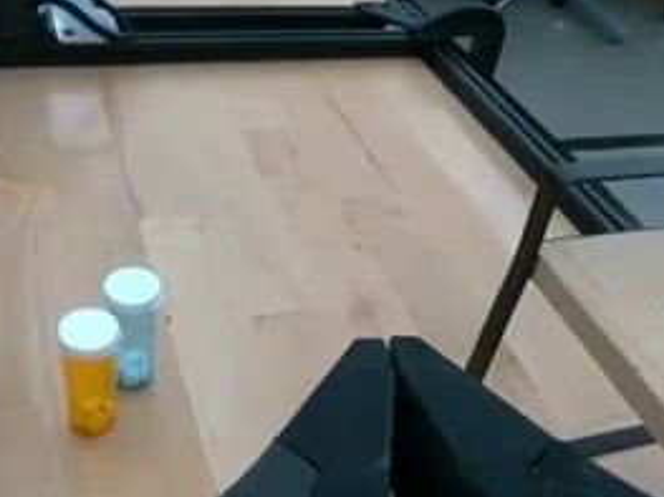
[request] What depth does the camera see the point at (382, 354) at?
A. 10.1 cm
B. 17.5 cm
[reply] A. 10.1 cm
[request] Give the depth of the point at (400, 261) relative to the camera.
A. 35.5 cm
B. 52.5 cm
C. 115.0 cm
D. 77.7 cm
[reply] B. 52.5 cm
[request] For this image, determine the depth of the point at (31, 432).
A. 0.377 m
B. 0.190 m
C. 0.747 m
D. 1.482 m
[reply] A. 0.377 m
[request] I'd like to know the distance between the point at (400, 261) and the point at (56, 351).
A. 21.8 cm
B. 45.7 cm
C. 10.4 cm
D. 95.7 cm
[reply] A. 21.8 cm
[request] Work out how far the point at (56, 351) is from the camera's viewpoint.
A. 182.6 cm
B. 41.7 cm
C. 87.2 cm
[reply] B. 41.7 cm
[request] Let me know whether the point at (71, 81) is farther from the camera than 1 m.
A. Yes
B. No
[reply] B. No
